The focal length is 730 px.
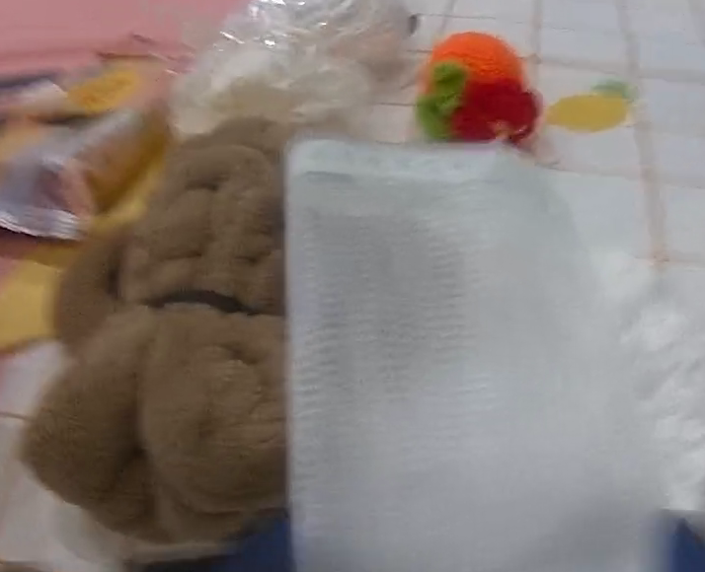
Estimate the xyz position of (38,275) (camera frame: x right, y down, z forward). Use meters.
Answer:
(-0.116, -0.005, 0.256)

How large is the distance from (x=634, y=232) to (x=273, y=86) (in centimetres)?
14.1

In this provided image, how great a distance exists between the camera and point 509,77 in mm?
270

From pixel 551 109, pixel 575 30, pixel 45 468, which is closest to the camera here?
pixel 45 468

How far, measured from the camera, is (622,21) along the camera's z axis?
36.8 cm

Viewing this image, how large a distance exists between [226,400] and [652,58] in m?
0.287

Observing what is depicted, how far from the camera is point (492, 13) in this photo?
37.7 centimetres

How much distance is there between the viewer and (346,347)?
0.520 ft

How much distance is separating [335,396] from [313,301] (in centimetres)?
2.2

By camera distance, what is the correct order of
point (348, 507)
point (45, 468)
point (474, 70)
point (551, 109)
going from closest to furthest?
point (348, 507) < point (45, 468) < point (474, 70) < point (551, 109)

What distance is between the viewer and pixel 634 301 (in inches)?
7.32

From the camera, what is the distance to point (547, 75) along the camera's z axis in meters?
0.326

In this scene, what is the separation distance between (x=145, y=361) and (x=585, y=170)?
0.607 ft

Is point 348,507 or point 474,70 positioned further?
point 474,70

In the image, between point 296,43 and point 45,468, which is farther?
point 296,43

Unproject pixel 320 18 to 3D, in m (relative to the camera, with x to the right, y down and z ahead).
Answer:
(-0.016, -0.109, 0.289)

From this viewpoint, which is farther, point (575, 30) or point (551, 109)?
point (575, 30)

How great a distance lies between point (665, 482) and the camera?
161mm

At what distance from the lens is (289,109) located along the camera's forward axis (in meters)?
0.268

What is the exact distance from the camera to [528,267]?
16.4 centimetres

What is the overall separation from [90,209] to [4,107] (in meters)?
0.146

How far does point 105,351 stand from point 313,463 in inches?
2.29

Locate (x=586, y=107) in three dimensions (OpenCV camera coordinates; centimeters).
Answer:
(9.9, -7.9, 30.5)
